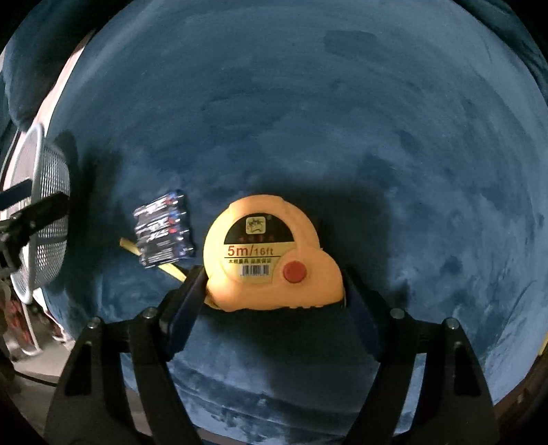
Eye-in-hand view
I'd like the distance from the camera to the yellow tape measure located at 267,254.
4.1in
From where this photo was taken, how far away is pixel 299,93?
6.3in
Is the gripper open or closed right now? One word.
Open
Pick the nearer of pixel 268,61 and pixel 337,281.
Pixel 337,281
Q: distance between pixel 337,281 and the yellow tape measure located at 267,254?
1.5in
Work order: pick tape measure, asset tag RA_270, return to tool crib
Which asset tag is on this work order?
RA_270
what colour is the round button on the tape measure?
Red
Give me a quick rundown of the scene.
A tape measure lies on a blue, worn-looking surface between two black gripper fingers. Next to it is a small dark item with silvery markings, lying over a thin yellow stick. A white perforated basket or container is partly visible at the left edge.
